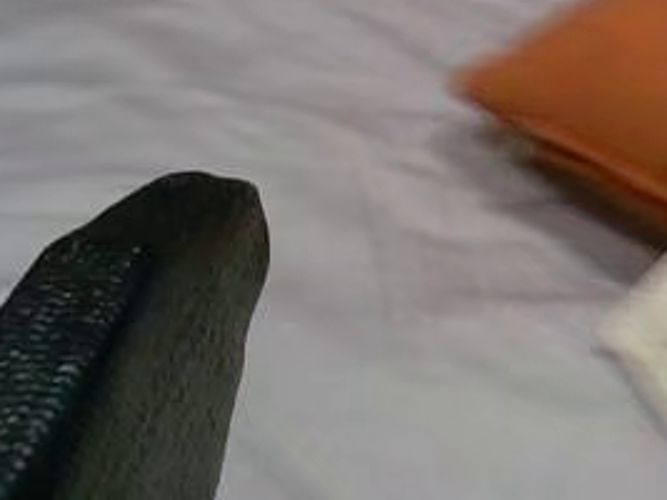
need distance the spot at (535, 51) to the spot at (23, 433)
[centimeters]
45.5 cm
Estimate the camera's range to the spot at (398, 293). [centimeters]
47.5 cm
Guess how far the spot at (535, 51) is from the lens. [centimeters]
49.2 cm
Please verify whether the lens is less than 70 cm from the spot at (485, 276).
Yep
